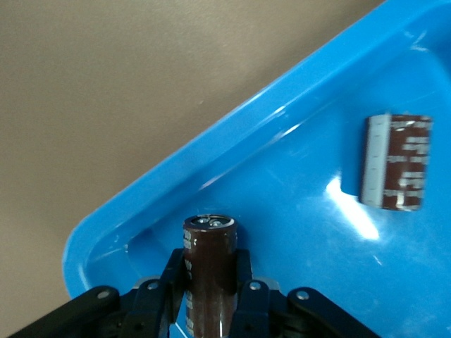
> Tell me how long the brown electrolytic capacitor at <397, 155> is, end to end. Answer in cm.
Somewhere around 4.5 centimetres.
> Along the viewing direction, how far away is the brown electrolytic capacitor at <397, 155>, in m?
0.129 metres, roughly.
